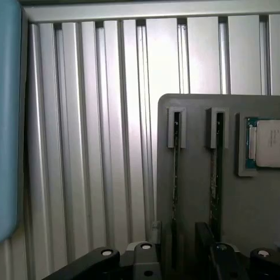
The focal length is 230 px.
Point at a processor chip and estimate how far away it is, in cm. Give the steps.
Position in the image: (276, 143)
Endpoints: (277, 119), (277, 167)
Size in the image = 167 - 119 = 48 px
Real size ≈ 4.2 cm
Distance from the camera = focal length · real size / size in the image = 230 · 4.2 / 48 = 20.1 cm
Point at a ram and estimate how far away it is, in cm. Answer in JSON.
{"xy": [175, 175], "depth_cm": 20.9}
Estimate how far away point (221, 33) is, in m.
0.222
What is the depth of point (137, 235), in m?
0.227
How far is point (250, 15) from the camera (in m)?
0.222
